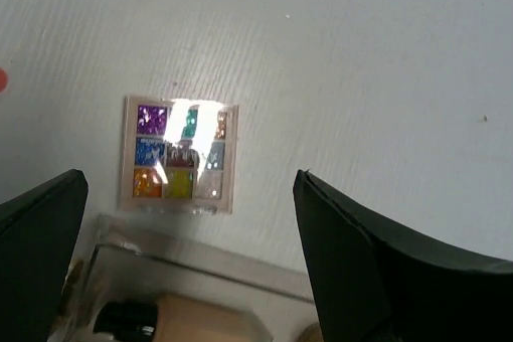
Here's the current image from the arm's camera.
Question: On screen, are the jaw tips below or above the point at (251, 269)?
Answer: Above

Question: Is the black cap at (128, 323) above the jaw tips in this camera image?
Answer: No

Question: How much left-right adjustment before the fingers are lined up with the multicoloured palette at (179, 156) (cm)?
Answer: 1.0 cm to the left

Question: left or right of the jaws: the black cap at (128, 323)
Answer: Left

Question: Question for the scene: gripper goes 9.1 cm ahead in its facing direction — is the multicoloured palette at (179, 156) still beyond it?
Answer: No

